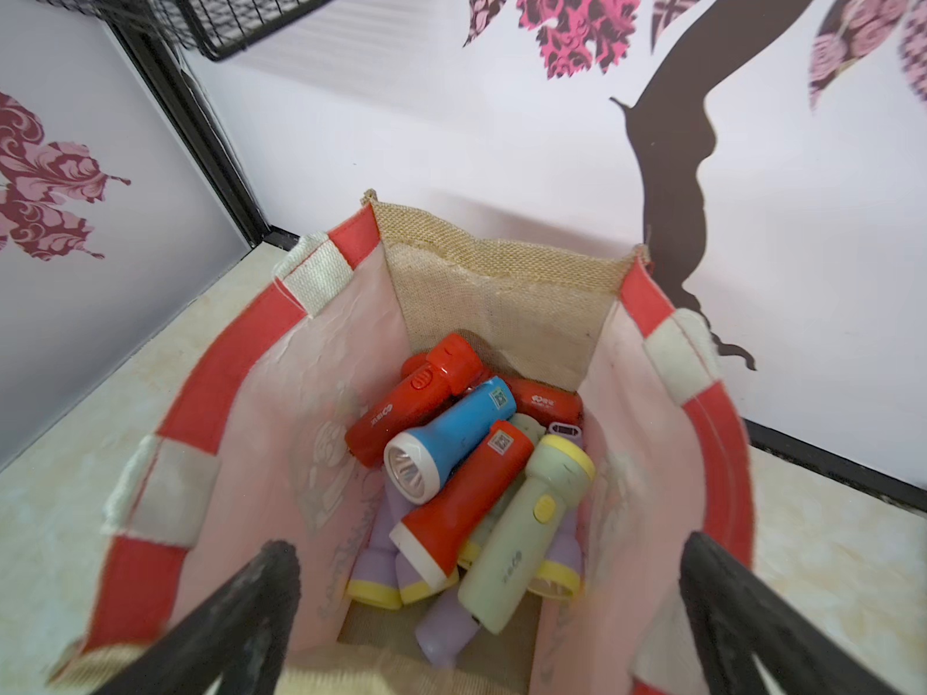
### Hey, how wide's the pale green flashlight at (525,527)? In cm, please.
Something like 3.7 centimeters.

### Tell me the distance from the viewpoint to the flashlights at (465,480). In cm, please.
Approximately 28.6 centimeters.

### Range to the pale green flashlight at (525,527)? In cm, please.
It's 25.8 centimeters away.

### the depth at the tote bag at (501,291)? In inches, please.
Maybe 10.5 inches.

